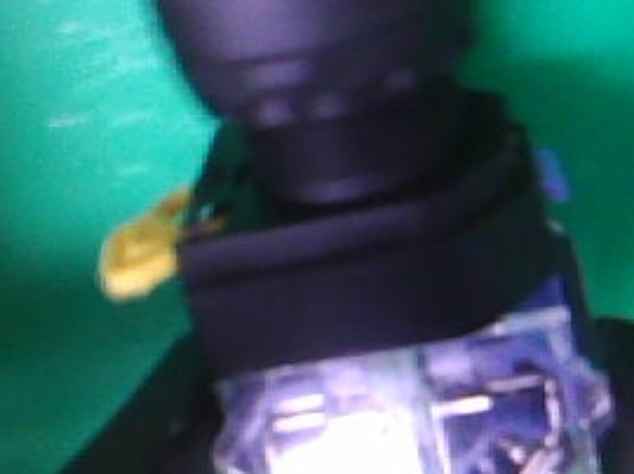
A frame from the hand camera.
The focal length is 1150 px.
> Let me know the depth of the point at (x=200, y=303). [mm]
Estimated at 101 mm.
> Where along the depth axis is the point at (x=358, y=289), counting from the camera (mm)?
Roughly 98 mm.
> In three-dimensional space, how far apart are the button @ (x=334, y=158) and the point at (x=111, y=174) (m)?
0.041 m
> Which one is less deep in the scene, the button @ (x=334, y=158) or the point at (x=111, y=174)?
The button @ (x=334, y=158) is nearer.
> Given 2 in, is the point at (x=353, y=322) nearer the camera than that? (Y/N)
N
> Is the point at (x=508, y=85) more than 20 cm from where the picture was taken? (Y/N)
N
